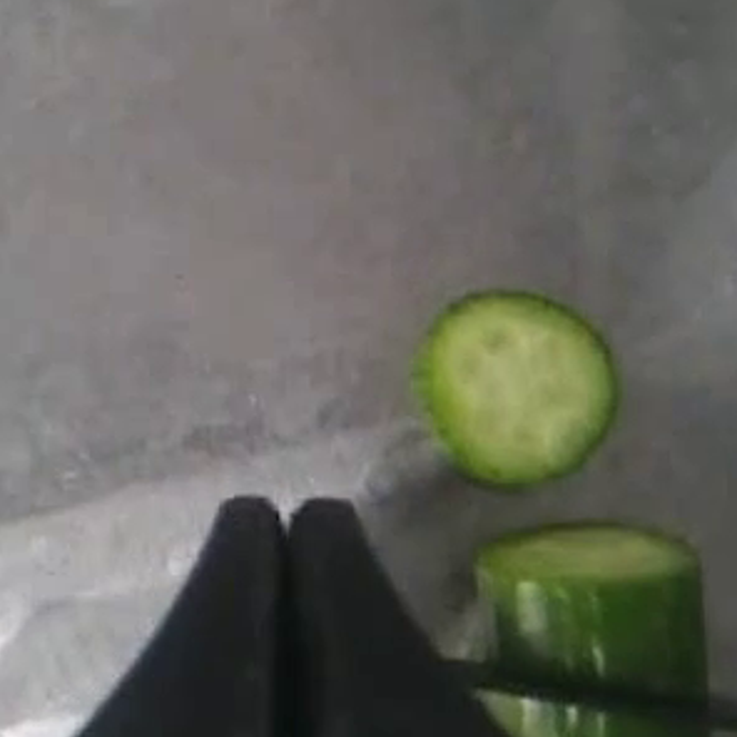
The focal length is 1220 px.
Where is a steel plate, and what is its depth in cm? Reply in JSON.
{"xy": [100, 75], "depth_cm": 17.8}
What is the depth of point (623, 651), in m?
0.124
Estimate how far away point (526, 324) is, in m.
0.147
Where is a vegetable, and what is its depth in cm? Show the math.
Position in the image: (514, 379)
Edges: (472, 294), (561, 472)
Span in the image = √((561 − 472)² + (472 − 294)²) = 199 px
Physical span ≈ 2.3 cm
Depth = focal length × physical span / span in the image = 1220 × 2.3 / 199 = 14.1 cm
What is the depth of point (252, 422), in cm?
16.7
